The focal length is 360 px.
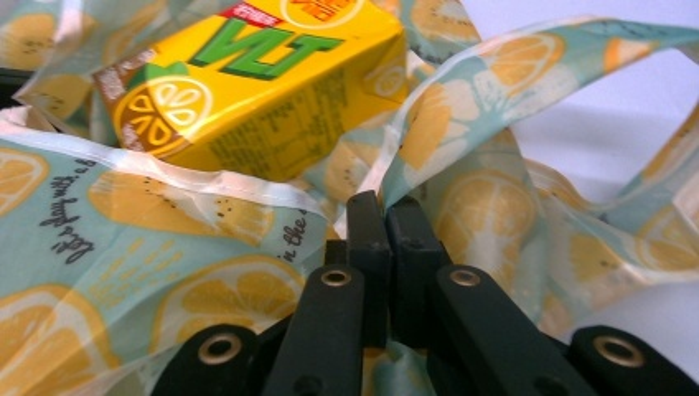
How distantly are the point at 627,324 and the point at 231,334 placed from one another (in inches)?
4.09

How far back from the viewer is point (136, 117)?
124mm

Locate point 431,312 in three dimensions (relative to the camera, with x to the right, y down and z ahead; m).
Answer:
(0.016, 0.023, 0.071)

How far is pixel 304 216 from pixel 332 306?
0.05 metres

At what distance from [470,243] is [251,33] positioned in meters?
0.11

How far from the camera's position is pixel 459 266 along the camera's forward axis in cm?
7.3

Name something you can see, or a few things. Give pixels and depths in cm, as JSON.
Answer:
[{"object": "white handle strap", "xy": [197, 182], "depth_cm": 9.6}]

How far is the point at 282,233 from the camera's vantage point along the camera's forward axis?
0.10 meters

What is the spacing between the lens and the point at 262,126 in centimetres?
12.8

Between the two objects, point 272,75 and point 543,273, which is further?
point 272,75

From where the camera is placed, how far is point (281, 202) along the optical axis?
0.337 ft

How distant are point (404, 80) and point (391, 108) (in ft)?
0.04

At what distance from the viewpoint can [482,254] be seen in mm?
94

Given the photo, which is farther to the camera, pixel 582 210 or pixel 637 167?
pixel 637 167

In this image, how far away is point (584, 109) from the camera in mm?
165

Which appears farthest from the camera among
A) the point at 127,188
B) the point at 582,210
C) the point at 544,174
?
the point at 544,174

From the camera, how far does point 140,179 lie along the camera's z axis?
0.305 ft

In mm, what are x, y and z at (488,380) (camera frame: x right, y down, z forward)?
(19, 25, 49)
